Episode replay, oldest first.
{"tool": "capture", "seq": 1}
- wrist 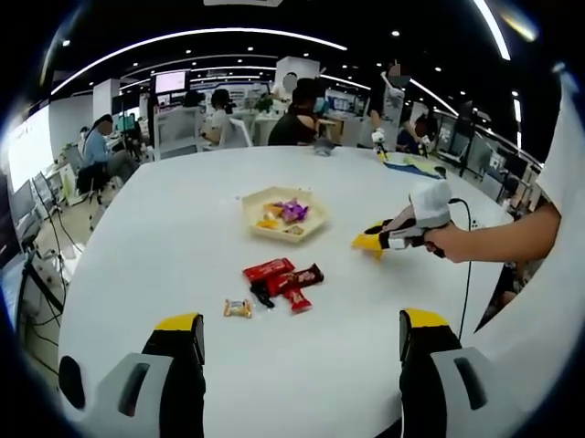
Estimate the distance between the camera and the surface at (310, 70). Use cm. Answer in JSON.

{"estimate_cm": 435.6}

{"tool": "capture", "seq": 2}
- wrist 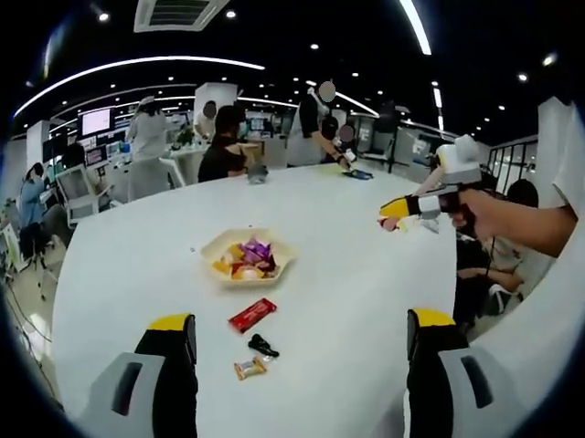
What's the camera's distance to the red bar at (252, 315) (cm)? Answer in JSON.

{"estimate_cm": 29.3}

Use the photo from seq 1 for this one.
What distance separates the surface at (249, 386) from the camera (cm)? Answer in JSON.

{"estimate_cm": 17.0}

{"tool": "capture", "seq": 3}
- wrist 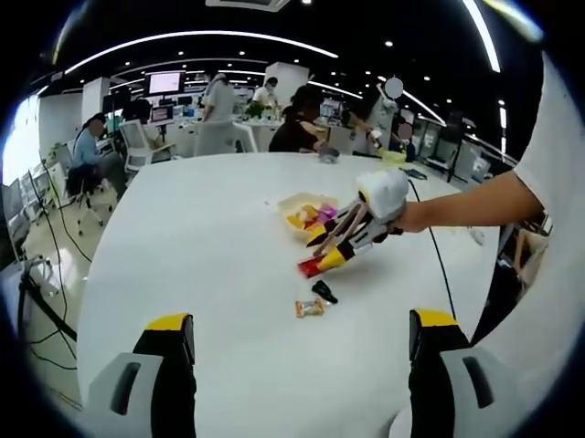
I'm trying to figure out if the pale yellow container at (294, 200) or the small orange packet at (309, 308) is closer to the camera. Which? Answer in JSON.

{"estimate": "small orange packet"}

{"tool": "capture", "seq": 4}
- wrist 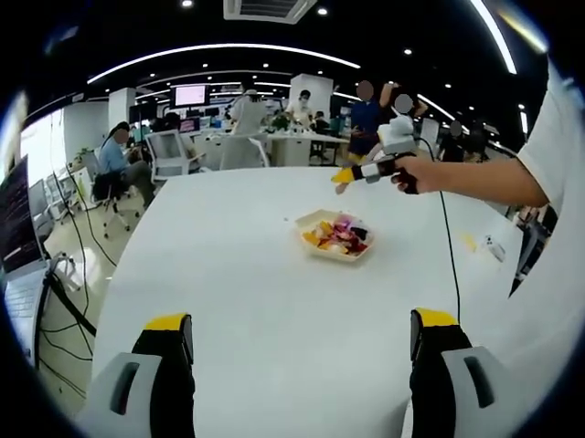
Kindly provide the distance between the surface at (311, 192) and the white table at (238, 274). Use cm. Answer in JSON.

{"estimate_cm": 50.8}

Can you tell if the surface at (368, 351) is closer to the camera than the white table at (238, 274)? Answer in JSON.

{"estimate": true}

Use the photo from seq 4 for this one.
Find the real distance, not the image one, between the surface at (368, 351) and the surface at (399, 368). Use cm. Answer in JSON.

{"estimate_cm": 6.4}

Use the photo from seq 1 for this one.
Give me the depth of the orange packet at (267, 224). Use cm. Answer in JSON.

{"estimate_cm": 41.8}

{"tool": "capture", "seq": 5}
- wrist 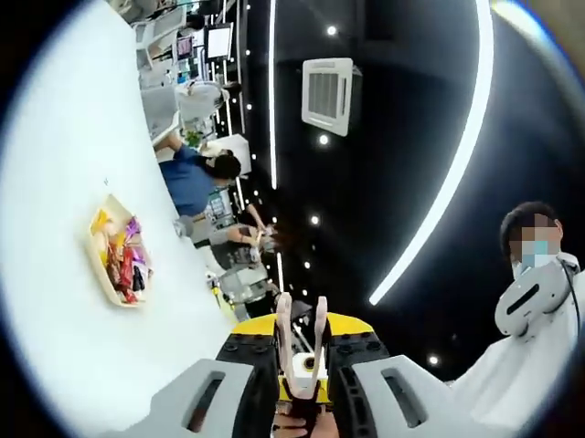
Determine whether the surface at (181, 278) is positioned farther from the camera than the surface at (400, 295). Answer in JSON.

{"estimate": false}

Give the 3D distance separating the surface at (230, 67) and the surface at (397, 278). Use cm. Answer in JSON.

{"estimate_cm": 687.5}

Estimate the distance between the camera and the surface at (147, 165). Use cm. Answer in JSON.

{"estimate_cm": 56.4}

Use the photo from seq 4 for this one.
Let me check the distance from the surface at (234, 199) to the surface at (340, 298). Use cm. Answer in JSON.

{"estimate_cm": 51.1}

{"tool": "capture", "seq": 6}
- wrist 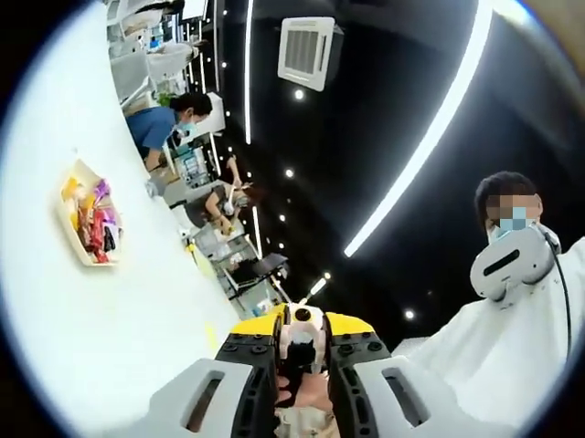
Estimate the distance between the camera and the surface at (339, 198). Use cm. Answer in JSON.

{"estimate_cm": 298.9}

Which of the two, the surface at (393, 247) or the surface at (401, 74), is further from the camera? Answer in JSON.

{"estimate": "surface at (393, 247)"}

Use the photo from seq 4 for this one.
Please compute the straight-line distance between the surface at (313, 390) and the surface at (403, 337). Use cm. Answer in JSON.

{"estimate_cm": 18.1}

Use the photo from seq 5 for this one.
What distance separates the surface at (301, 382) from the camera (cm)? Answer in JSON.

{"estimate_cm": 20.5}

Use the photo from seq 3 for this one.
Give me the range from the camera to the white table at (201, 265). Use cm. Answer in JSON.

{"estimate_cm": 32.2}

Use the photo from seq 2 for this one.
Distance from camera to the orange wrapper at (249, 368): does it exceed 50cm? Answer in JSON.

{"estimate": false}

